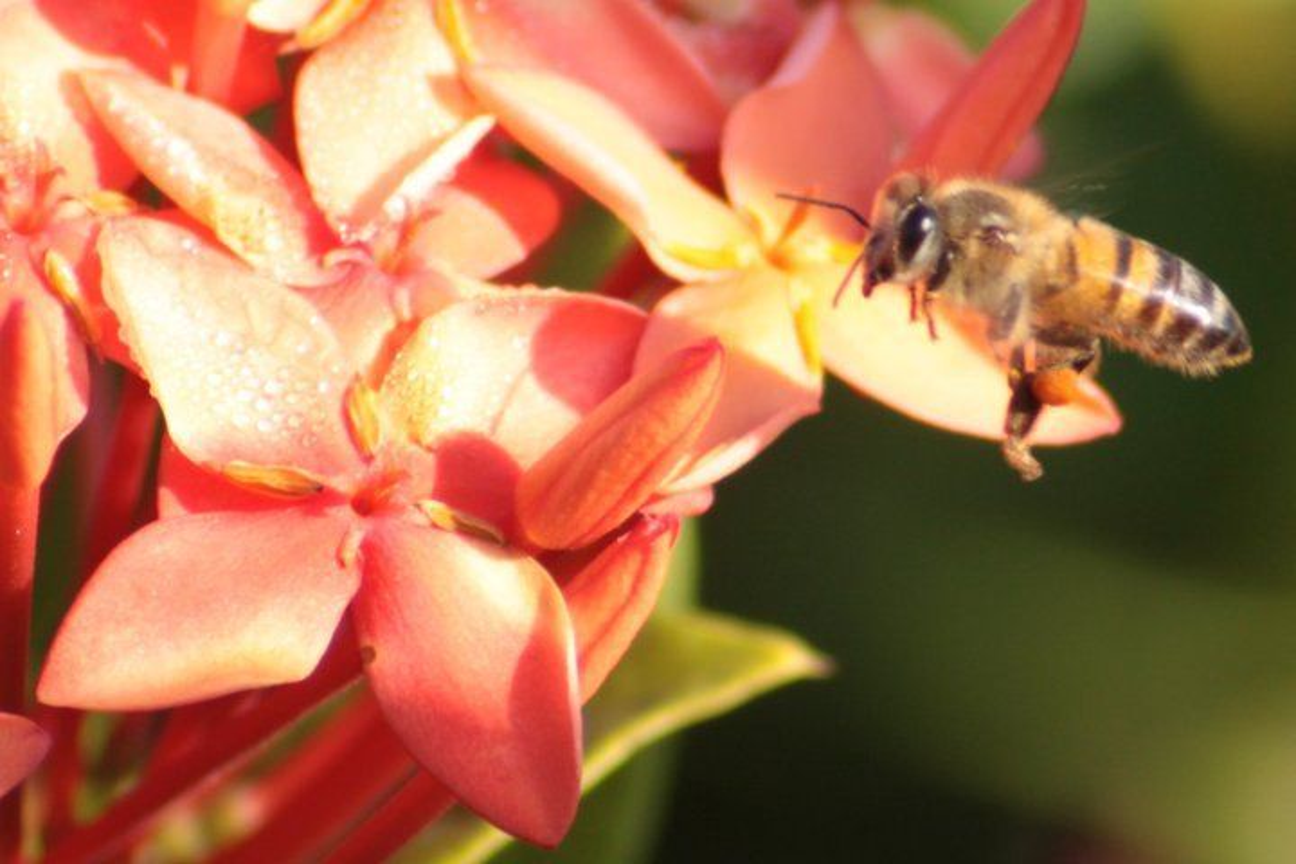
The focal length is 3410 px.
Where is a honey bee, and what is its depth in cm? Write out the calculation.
Location: (1041, 288)
Opposite edges: (789, 195), (1246, 360)
Size in pixels = √((1246 - 789)² + (360 - 195)²) = 486 px
Physical size ≈ 1.6 cm
Distance from the camera = focal length × physical size / size in pixels = 3410 × 1.6 / 486 = 11.2 cm
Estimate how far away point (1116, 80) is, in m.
0.149
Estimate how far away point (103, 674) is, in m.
0.092
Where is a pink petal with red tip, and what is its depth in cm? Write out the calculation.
Location: (476, 672)
Opposite edges: (396, 521), (555, 841)
Size in pixels = √((555 - 396)² + (841 - 521)²) = 357 px
Physical size ≈ 1.0 cm
Distance from the camera = focal length × physical size / size in pixels = 3410 × 1.0 / 357 = 9.6 cm
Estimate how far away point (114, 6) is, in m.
0.105
